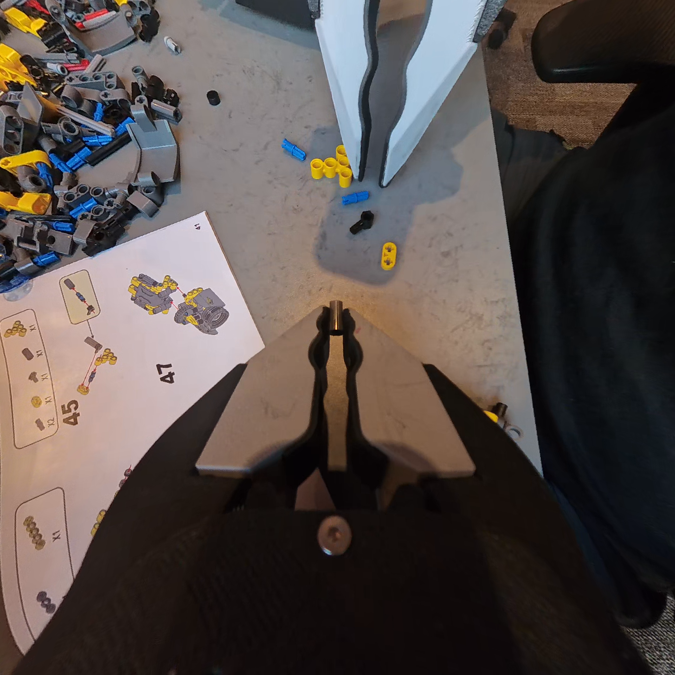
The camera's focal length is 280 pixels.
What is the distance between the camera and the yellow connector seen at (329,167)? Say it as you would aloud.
Seventeen centimetres.
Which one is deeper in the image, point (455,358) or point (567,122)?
Point (567,122).
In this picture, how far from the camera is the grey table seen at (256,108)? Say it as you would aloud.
Eighteen centimetres.
